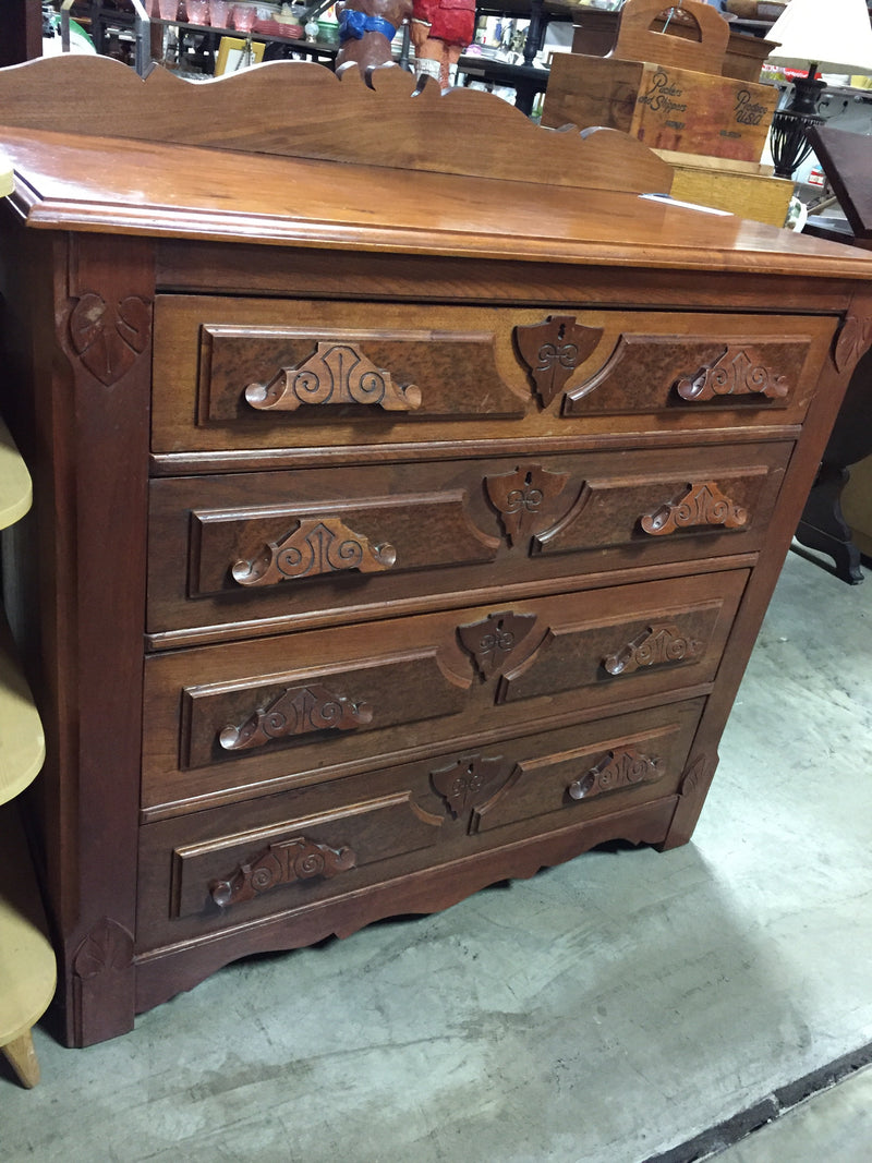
How long is the second drawer from top in reality? [metres] Roughly is fine. Leave out the unit.

0.8

What's the span of the bottom drawer at 398,820 along its longest direction? [metres] Roughly is fine. Leave out the unit.

0.8

Now find how far the bottom drawer at 398,820 is from the second drawer from top at 436,534. [metres] Roughly is fine. Leave out the unit.

0.4

Give the depth of the second drawer from top relative to the camera. [metres] Roughly is fine. Leave out the unit.

1.8

